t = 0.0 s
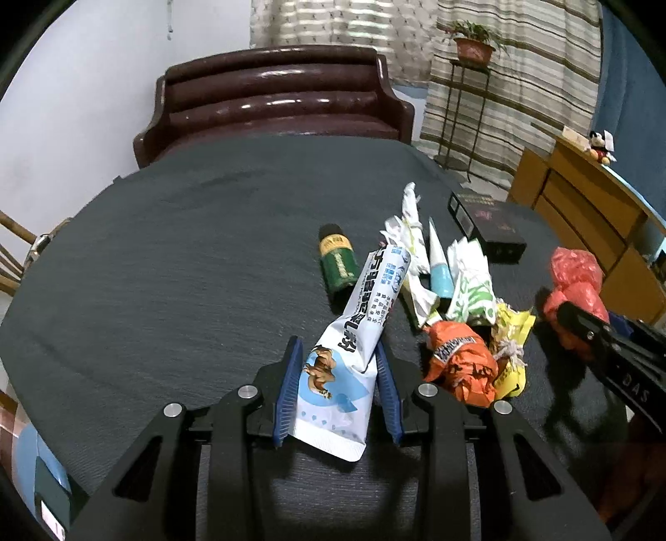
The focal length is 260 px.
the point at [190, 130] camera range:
140.6 cm
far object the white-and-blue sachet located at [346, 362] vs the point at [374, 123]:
the point at [374, 123]
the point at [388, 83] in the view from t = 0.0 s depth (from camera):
152.4 cm
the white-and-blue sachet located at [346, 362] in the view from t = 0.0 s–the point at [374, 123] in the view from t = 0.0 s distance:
184.6 cm
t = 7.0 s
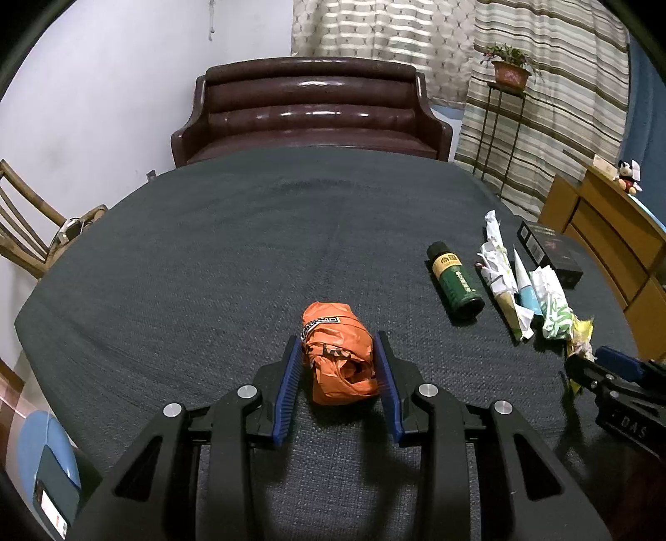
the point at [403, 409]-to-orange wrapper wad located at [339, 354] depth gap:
3.5 cm
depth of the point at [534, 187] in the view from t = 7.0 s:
148.2 cm
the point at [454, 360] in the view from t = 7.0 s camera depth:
14.2 cm
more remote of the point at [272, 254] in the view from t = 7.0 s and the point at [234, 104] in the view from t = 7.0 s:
the point at [234, 104] in the view from t = 7.0 s
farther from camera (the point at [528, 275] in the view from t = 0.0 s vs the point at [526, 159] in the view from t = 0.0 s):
the point at [526, 159] in the view from t = 0.0 s
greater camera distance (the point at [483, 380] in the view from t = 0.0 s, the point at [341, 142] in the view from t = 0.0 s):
the point at [341, 142] in the view from t = 0.0 s
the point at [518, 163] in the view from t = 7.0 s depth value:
145.3 cm
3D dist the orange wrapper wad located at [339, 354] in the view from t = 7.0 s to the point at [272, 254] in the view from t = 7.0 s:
12.6 cm
